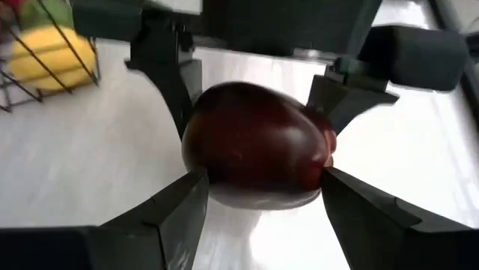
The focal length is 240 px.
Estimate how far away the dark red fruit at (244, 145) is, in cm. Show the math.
Actual size ≈ 6.8 cm
Edge pixels: (187, 124), (320, 174)
Size in the image = sqrt((320 - 187)^2 + (174 - 124)^2) = 142 px
Distance from the camera = focal length * actual size / size in the image = 240 * 6.8 / 142 = 11.5 cm
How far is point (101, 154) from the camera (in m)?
0.208
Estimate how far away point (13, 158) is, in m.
0.197
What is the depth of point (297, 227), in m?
0.203
